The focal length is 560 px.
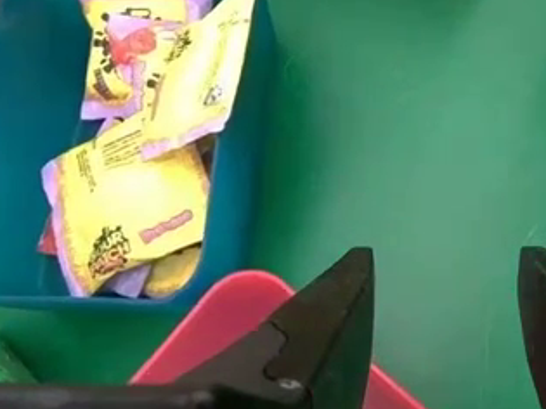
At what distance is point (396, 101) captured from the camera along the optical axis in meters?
0.291

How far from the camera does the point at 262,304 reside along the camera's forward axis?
21.5cm

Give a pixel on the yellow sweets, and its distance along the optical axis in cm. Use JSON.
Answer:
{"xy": [153, 146], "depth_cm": 27.1}

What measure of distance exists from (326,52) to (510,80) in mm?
103

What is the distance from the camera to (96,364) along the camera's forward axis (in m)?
0.287

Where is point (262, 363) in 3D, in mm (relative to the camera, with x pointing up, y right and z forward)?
(-18, -1, 65)

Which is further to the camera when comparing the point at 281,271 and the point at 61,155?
the point at 61,155

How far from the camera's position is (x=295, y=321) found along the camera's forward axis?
0.075m

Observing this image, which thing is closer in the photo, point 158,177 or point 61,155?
point 158,177

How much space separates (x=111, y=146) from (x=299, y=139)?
0.300 ft

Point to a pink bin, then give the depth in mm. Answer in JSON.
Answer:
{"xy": [233, 314], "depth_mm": 219}

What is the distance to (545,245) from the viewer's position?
243 mm

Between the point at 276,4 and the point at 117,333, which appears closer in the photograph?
the point at 117,333

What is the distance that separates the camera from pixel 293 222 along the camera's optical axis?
0.283 m

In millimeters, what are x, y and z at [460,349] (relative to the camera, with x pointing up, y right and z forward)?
(-64, 82, 240)

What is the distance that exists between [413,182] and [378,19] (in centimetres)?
10.3

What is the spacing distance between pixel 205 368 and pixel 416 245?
21.0cm

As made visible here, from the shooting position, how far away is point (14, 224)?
298 mm

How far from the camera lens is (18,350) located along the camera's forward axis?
301 millimetres
